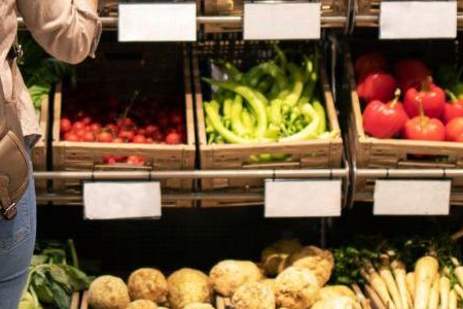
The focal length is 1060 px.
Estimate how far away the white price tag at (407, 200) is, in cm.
325.8
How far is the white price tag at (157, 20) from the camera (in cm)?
317.6
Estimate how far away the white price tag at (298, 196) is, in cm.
325.6
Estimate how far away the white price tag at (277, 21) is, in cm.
319.9
